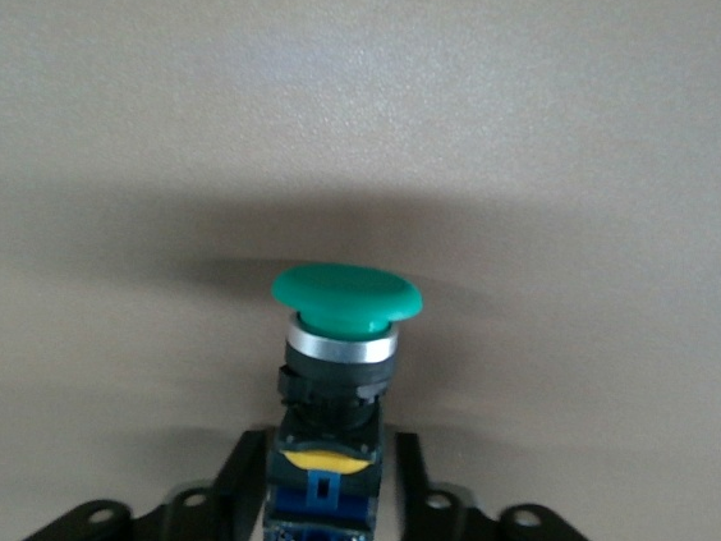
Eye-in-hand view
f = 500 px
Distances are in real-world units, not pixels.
How far is the spot at pixel 421,446 to the spot at pixel 362,446? Reply in plain English.
Answer: Around 0.042 m.
Is the spot at pixel 362,446 more than 0.056 m from where the picture was taken? Write 1 for yes and 0 for no.
Answer: 1
How far from the camera would you say the spot at pixel 464,331 is? Reply in plain English.
Answer: About 0.150 m from the camera.
please estimate depth for the spot at pixel 410,394
Reply in plain English.
Answer: It's about 0.154 m away.
How far is the spot at pixel 127,64 from me, looking through this camera? Reply in plain English.
Answer: The spot at pixel 127,64 sits about 0.136 m away.
Depth of the spot at pixel 467,228 from the viewer? Reply in plain English.
Answer: Estimated at 0.143 m.
So how far away from us is the spot at pixel 421,446 in this picture? Reply in plain English.
Answer: Around 0.158 m.
